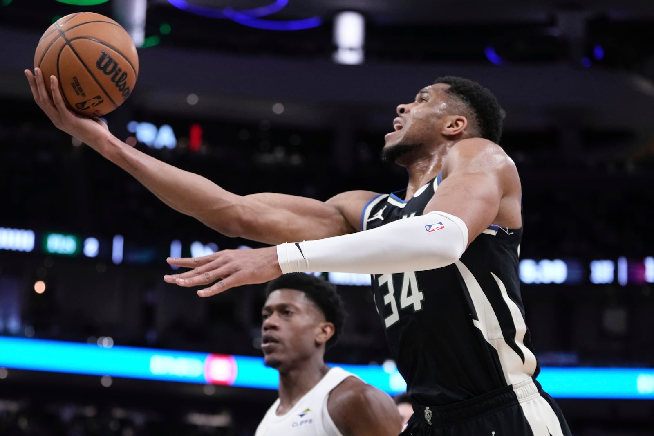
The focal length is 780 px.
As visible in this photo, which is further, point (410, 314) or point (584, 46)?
point (584, 46)

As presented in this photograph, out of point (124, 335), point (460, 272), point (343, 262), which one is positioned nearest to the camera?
point (343, 262)

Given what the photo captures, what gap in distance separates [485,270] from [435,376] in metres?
0.44

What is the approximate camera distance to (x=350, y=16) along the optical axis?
2033cm

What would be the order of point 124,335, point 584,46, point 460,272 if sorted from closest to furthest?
point 460,272, point 124,335, point 584,46

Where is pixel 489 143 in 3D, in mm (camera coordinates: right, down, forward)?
(614, -281, 2945)

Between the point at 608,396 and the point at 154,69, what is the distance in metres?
13.0

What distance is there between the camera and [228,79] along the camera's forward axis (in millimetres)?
19609

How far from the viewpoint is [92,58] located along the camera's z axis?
3.21 m

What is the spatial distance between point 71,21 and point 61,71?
0.33m

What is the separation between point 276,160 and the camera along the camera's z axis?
20.0 m

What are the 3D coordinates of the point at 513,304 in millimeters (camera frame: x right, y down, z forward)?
(690, 320, 2891)

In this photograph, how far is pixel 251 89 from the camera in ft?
64.3

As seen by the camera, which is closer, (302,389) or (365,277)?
(302,389)

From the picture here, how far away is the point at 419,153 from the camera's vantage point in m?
3.37

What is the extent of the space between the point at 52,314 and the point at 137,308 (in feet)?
10.1

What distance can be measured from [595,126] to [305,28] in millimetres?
8611

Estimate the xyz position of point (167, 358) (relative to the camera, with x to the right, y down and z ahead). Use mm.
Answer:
(-3309, 2910, 16250)

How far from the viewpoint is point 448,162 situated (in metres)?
2.89

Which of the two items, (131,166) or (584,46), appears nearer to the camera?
(131,166)

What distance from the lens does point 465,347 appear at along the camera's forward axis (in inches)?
112

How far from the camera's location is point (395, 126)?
3.43m

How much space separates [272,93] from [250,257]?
685 inches
